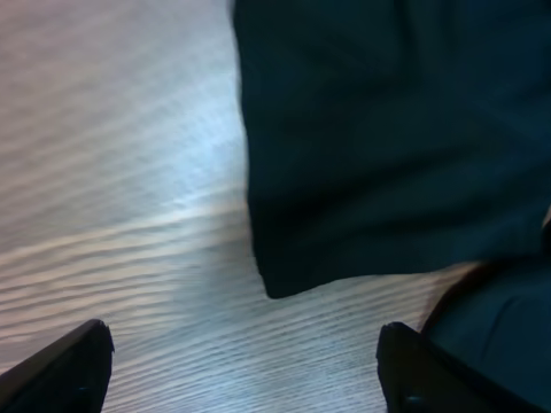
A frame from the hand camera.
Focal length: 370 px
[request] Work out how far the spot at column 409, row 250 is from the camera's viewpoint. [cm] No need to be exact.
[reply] 22 cm
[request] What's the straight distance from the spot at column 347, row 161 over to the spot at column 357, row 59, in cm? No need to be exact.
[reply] 5 cm
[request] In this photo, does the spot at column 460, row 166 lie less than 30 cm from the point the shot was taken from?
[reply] yes
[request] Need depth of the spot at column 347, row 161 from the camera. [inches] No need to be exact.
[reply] 8 in
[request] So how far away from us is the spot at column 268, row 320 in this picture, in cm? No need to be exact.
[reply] 22 cm
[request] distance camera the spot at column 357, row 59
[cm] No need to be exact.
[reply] 20 cm
